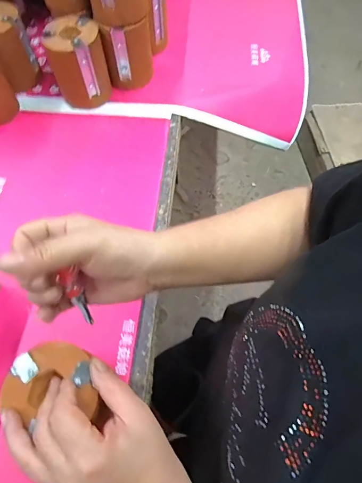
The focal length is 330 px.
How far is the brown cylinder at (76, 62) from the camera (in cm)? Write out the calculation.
Edges: (66, 15), (86, 108)
Actual size ≈ 14.4 cm
Size in pixels = sqrt((86 - 66)^2 + (108 - 15)^2) = 95 px
Depth = focal length * actual size / size in pixels = 330 * 14.4 / 95 = 50.0 cm
